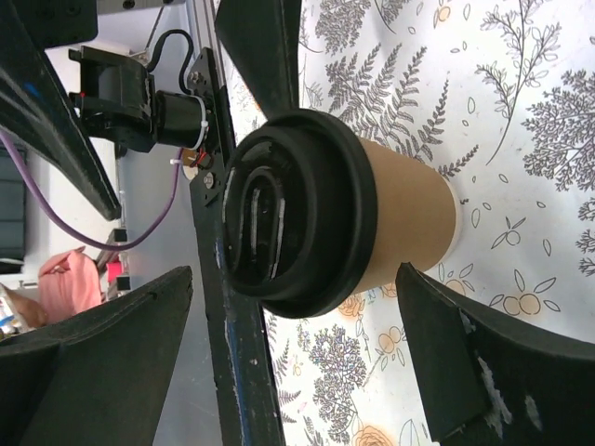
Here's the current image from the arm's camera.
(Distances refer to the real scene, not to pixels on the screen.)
**Question:** I'm wondering how far the spot at column 538, row 205 is from the spot at column 298, row 132.
**Answer:** approx. 11.6 centimeters

**Question:** Find which of the spot at column 538, row 205 and the spot at column 244, row 131 lies farther from the camera.
**Answer:** the spot at column 244, row 131

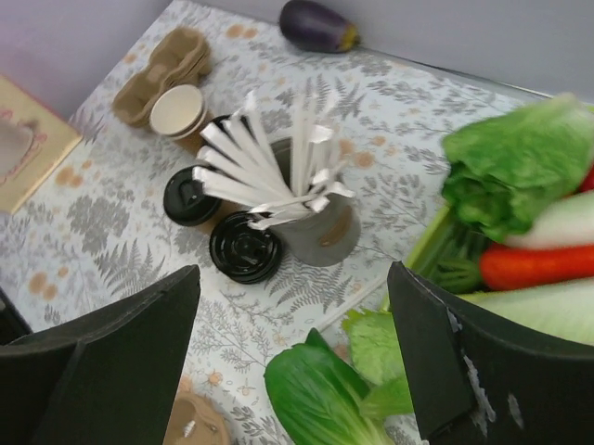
**Question:** I'm wondering how far the spot at column 271, row 394 is from the spot at column 502, row 172.
**Answer:** approx. 31.8 centimeters

**Question:** Find which of the spot at column 440, row 309 and the spot at column 305, row 171 lies farther from the camera.
**Answer:** the spot at column 305, row 171

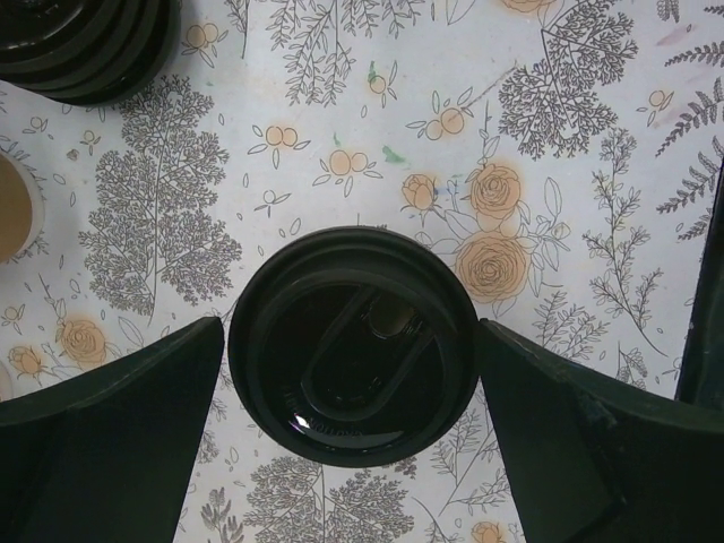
**Question:** I'm wondering how far the spot at column 457, row 350 is from the spot at column 560, row 160.
**Answer:** approx. 14.2 centimeters

**Question:** Find which of the spot at column 449, row 27 and the spot at column 161, row 440 lies farther from the camera.
**Answer:** the spot at column 449, row 27

